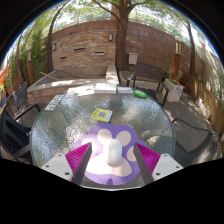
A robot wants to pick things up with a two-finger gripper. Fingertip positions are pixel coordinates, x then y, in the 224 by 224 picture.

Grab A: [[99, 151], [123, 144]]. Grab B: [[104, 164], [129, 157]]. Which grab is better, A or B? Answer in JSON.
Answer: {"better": "A", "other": "slips"}

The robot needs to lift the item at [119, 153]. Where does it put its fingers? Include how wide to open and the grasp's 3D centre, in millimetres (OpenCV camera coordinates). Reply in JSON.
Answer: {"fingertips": [[100, 151], [124, 151]], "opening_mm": 83, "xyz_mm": [2, 136, 276]}

